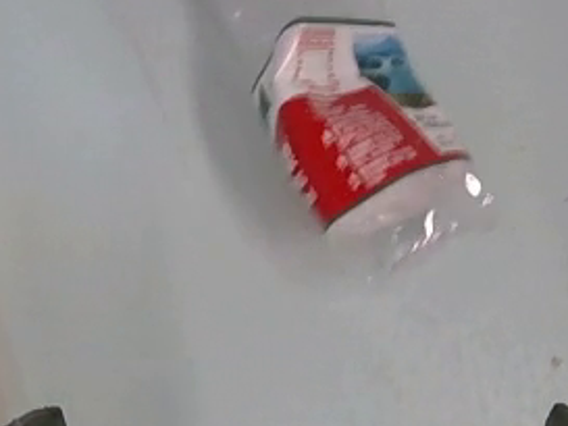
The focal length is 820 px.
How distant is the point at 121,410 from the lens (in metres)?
0.29

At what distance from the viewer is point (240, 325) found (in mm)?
302

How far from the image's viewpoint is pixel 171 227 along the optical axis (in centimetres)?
30.8

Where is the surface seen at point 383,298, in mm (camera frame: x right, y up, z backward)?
(38, -33, -310)

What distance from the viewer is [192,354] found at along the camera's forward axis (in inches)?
11.73

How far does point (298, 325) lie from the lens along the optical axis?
0.30 meters

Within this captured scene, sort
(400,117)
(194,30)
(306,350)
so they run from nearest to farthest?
(400,117)
(306,350)
(194,30)

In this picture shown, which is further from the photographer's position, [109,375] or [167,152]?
[167,152]

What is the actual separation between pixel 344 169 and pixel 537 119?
0.365 feet

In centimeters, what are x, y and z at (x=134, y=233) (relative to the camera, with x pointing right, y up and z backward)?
(-5.5, -0.8, -30.6)

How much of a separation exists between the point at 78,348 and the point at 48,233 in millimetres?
43

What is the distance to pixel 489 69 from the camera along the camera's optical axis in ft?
1.10

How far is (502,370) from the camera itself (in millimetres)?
309

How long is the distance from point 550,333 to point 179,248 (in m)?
0.15

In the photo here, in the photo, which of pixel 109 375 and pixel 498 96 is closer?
pixel 109 375

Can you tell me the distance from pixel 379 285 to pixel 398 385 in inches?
1.53

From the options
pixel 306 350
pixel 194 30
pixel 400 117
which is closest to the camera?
pixel 400 117

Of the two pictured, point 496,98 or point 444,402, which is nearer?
point 444,402

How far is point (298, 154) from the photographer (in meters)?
0.27

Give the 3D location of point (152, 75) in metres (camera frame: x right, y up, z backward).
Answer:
(-0.049, 0.051, -0.320)

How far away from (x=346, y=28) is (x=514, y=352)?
5.42 inches

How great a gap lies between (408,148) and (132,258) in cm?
10.9

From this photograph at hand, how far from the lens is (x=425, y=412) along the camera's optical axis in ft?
0.99
